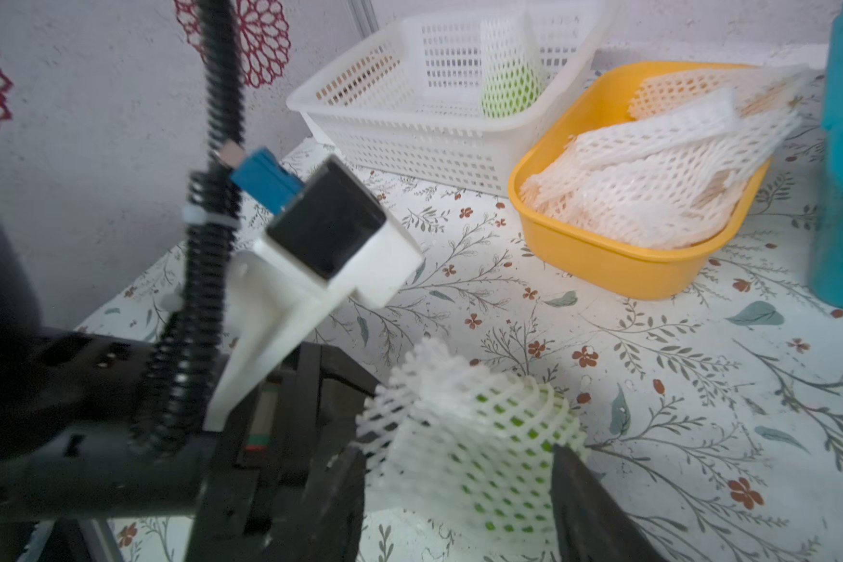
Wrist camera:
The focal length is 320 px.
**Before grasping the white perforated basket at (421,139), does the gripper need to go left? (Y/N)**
Y

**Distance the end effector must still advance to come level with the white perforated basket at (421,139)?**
approx. 0.298 m

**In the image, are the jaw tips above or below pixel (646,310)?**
below

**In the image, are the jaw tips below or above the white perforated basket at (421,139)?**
below

